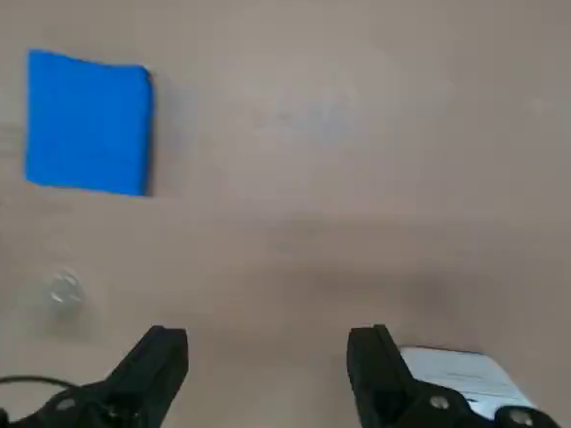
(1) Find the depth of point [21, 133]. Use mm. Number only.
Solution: 591
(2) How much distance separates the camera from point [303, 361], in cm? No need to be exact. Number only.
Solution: 59
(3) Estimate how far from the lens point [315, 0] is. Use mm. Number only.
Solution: 508
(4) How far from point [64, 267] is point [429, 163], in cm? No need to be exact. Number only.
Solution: 59
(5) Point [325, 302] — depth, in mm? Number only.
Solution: 568
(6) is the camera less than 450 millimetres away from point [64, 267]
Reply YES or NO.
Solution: NO
